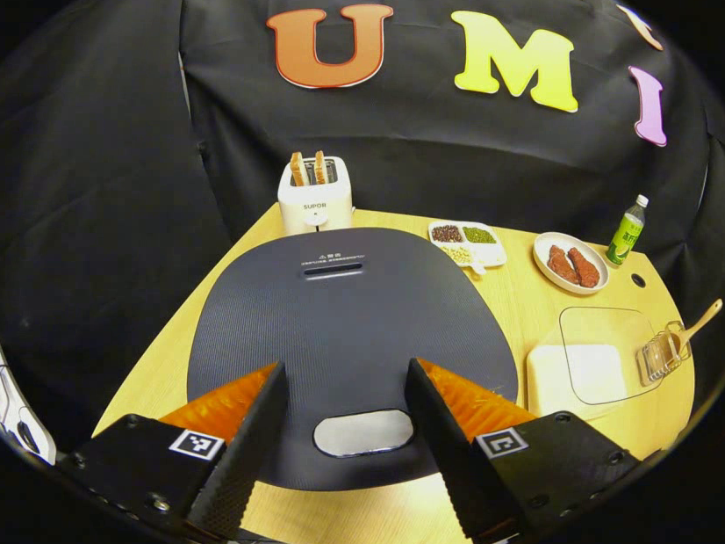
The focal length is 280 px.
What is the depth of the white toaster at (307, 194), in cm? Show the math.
True size: about 11.9 cm
Edge pixels: (277, 199), (350, 189)
Size in the image = sqrt((350 - 277)^2 + (199 - 189)^2) = 74 px
Distance from the camera = focal length * true size / size in the image = 280 * 11.9 / 74 = 45.0 cm
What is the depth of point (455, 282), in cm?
19.3
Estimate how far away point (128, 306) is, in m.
0.624
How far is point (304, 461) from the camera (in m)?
0.093
